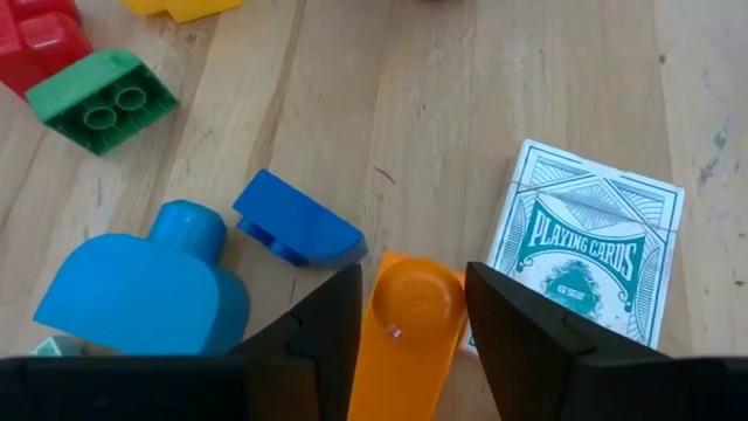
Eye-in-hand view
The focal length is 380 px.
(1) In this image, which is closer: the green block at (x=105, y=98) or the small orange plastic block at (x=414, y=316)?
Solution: The small orange plastic block
